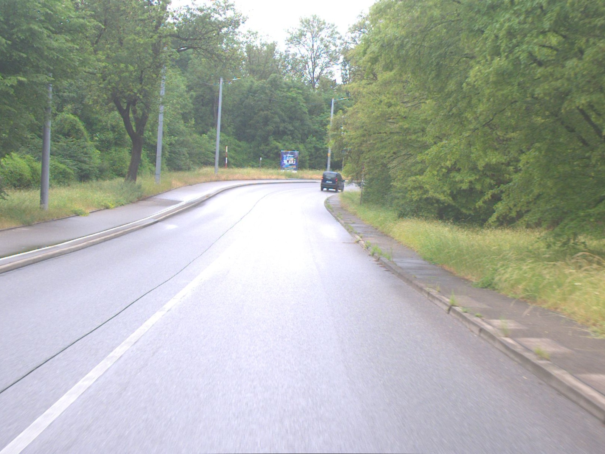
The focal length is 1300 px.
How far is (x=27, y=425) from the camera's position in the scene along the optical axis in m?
8.78

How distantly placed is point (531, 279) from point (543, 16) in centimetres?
577

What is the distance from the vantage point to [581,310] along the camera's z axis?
56.2 feet

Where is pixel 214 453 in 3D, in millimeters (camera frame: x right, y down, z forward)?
(-550, 1395, 8056)

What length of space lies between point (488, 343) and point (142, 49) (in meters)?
52.8

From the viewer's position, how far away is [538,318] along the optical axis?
54.8 feet

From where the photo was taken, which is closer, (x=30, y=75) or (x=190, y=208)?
(x=30, y=75)

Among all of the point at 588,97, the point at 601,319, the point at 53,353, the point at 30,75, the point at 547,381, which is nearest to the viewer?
the point at 547,381

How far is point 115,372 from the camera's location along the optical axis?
37.9ft

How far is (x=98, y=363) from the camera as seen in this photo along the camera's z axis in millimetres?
12197

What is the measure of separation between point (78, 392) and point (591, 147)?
62.9 feet

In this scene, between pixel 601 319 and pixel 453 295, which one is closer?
pixel 601 319

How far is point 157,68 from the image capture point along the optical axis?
6640 cm

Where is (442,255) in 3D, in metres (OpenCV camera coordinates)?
(3.57, 0.73, 33.01)

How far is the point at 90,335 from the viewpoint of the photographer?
47.3 feet

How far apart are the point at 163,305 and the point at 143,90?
48.2 metres

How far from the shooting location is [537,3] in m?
23.9

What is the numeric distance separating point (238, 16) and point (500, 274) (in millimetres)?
47333

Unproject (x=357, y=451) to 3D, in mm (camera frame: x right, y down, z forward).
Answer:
(342, 1401, 8151)

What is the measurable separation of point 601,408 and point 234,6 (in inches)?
2364

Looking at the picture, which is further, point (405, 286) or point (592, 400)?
point (405, 286)

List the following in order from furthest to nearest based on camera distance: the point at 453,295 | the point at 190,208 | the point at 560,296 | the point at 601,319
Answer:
the point at 190,208
the point at 453,295
the point at 560,296
the point at 601,319

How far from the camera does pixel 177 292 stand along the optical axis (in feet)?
67.8
